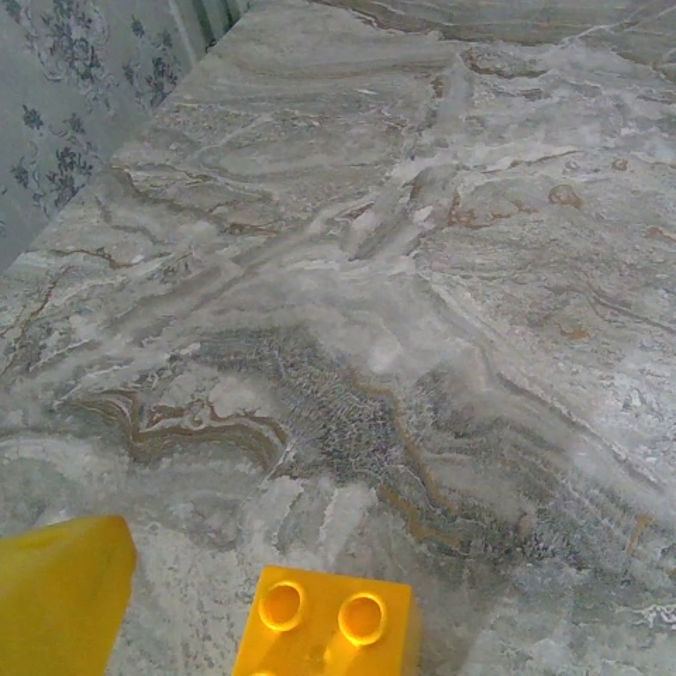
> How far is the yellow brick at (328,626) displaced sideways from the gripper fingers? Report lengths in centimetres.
Left by 1.5 centimetres
